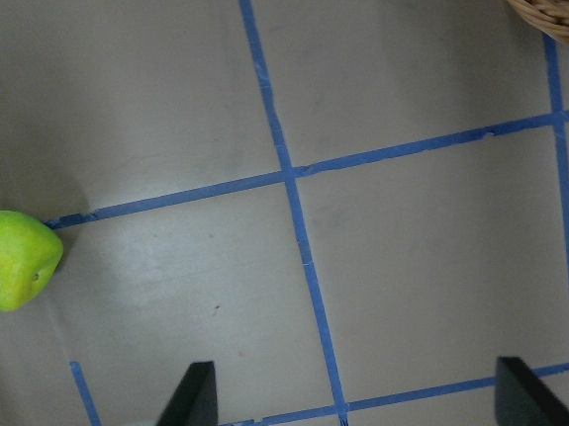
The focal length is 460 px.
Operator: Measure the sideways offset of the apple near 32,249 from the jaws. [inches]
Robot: 9.6in left
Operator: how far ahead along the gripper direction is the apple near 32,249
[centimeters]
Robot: Roughly 20.9cm
